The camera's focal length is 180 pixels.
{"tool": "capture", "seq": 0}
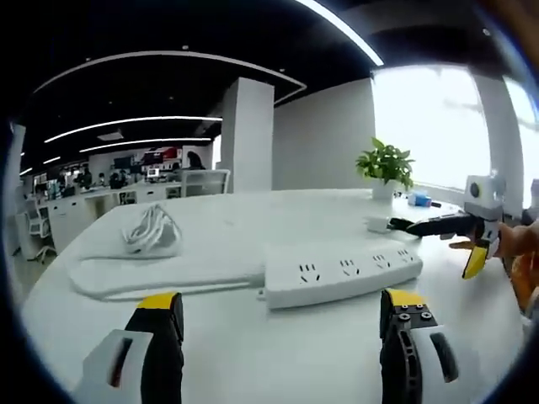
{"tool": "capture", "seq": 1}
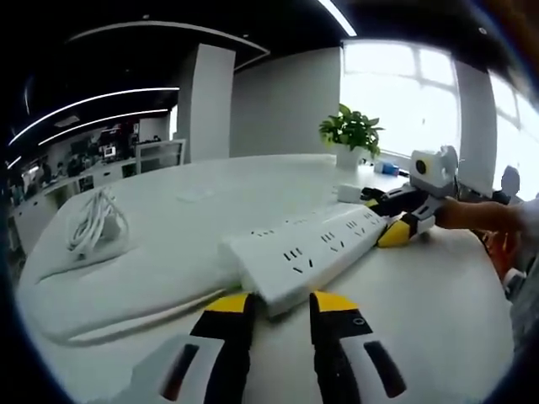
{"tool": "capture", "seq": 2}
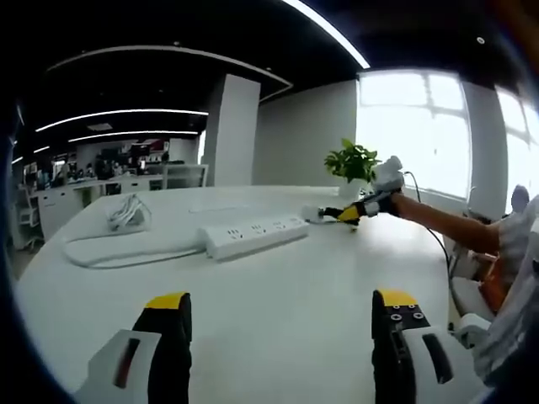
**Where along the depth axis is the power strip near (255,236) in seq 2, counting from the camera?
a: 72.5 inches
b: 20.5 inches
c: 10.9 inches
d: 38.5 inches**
c

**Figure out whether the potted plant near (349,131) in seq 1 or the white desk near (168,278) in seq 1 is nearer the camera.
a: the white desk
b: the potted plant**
a

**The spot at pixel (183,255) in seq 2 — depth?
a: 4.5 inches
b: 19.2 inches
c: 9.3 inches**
c

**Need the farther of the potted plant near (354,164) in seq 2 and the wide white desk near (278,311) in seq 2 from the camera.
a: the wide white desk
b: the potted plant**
b

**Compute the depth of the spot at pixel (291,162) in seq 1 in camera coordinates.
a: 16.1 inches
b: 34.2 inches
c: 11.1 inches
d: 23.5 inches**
b

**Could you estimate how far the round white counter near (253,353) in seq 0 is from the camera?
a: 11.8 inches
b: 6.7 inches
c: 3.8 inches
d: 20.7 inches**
c

